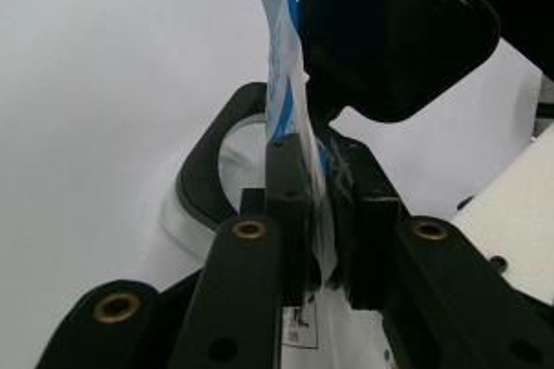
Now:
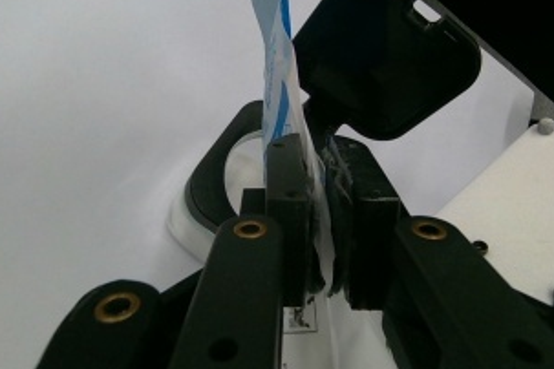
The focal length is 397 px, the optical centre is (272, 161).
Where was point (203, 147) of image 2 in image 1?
[198, 135]
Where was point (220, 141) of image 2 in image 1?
[213, 128]
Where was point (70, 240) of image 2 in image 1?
[57, 238]
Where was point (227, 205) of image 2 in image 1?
[223, 197]
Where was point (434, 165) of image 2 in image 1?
[441, 149]
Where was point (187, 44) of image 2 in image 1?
[178, 28]
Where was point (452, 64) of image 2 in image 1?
[467, 35]
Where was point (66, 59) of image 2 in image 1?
[48, 45]
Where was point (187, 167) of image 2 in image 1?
[181, 157]
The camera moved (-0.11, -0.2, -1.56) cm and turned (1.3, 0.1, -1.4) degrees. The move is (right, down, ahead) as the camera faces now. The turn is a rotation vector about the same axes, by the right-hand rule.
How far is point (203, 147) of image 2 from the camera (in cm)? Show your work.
Same point in image 1: (198, 135)
Lens distortion: small
Corrected for the turn = (198, 135) rotated by (-1.3, -0.1, 1.4) degrees = (198, 142)
Disparity in x = 198 - 203 = -5 px, too small to triangulate
Estimated depth ≈ 27.4 cm
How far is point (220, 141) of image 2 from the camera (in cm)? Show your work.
Same point in image 1: (213, 128)
Lens distortion: small
Corrected for the turn = (213, 128) rotated by (-1.3, -0.1, 1.4) degrees = (213, 136)
Disparity in x = 213 - 220 = -7 px, too small to triangulate
Estimated depth ≈ 19.0 cm
